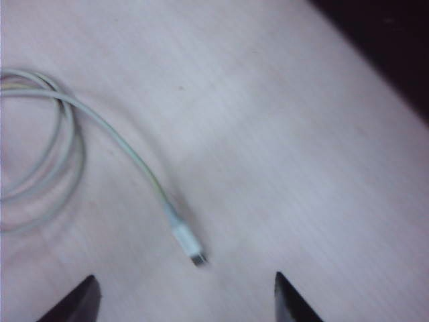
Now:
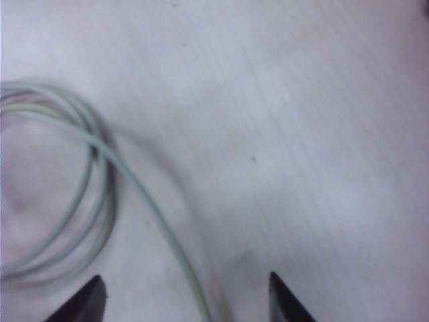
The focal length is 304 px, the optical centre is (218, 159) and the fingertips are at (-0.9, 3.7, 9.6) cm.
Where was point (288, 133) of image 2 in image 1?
[201, 64]
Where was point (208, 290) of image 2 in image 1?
[166, 190]
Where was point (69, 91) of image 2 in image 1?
[35, 70]
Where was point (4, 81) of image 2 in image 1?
out of view
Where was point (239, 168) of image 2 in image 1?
[171, 95]
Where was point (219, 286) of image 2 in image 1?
[174, 185]
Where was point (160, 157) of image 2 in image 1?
[113, 102]
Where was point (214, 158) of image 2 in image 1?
[153, 93]
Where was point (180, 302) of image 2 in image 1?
[147, 205]
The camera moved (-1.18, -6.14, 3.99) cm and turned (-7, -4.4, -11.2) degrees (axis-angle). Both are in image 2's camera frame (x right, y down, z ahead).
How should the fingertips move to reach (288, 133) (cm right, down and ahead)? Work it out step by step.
Match in image 1: (201, 64)
Lens distortion: small
Without the rotation = (201, 64) rotated by (7, 4.4, 11.2) degrees = (247, 22)
Disparity in y = 22 - 133 = -111 px
Pixels from centre = 22 - 159 = -137 px
Depth = (focal length * move down - pixels from centre * move ahead) / disparity = (304 * (-6.14) - (-137) * 3.99) / (-111) = (-1866.56 - (-546.63)) / (-111) = -1319.93 / (-111) = 11.9 cm
Right of the camera = (x - centre x) * depth / focal length = (288 - 218) * 11.9 / 304 = 2.7 cm
Down from the camera = (y - centre y) * depth / focal length = (133 - 159) * 11.9 / 304 = -1.0 cm
From the fingertips = (right, down, depth) - fingertips = (2.7, -1.0, 11.9) - (-0.9, 3.7, 9.6) = (3.6, -4.7, 2.3) cm
Between the fingers? no
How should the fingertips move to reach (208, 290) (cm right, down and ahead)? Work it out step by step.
Match in image 1: (166, 190)
Lens distortion: small
Without the rotation = (166, 190) rotated by (7, 4.4, 11.2) degrees = (188, 145)
Disparity in y = 145 - 290 = -145 px
Pixels from centre = 145 - 159 = -14 px
Depth = (focal length * move down - pixels from centre * move ahead) / disparity = (304 * (-6.14) - (-14) * 3.99) / (-145) = (-1866.56 - (-55.86)) / (-145) = -1810.7 / (-145) = 12.5 cm
Right of the camera = (x - centre x) * depth / focal length = (208 - 218) * 12.5 / 304 = -0.4 cm
Down from the camera = (y - centre y) * depth / focal length = (290 - 159) * 12.5 / 304 = 5.4 cm
From the fingertips = (right, down, depth) - fingertips = (-0.4, 5.4, 12.5) - (-0.9, 3.7, 9.6) = (0.5, 1.7, 2.9) cm
Between the fingers? no
